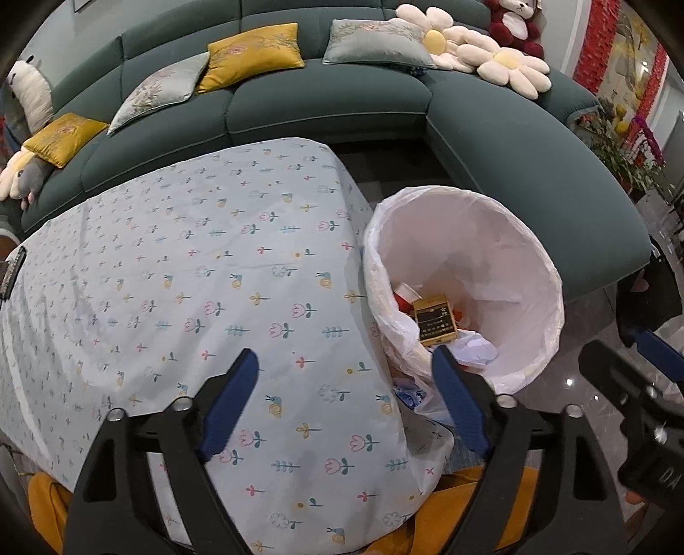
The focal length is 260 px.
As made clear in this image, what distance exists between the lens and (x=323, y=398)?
211 mm

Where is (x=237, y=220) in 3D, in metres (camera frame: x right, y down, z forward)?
(-0.136, -0.074, 0.316)

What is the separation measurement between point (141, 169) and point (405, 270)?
93.5 cm

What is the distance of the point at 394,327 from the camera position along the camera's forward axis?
0.215m

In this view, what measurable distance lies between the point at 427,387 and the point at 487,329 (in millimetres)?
210

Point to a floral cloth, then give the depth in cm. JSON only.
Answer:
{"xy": [180, 273], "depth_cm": 27.7}

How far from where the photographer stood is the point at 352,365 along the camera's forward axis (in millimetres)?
224

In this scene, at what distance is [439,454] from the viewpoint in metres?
0.244

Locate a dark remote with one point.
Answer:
[11, 273]

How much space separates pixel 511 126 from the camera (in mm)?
572

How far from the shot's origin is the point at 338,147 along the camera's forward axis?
111.4cm

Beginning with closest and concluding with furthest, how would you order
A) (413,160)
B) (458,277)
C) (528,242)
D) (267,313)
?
1. (267,313)
2. (528,242)
3. (458,277)
4. (413,160)

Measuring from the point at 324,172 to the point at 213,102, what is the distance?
0.700 metres

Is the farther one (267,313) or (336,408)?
(267,313)

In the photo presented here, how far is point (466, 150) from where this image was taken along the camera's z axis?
0.595 metres

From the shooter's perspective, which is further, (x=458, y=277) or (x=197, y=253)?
(x=458, y=277)

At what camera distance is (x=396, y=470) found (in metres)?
0.176

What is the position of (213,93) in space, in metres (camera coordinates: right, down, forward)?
(-0.479, -0.681, 0.711)

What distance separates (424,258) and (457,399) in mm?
343
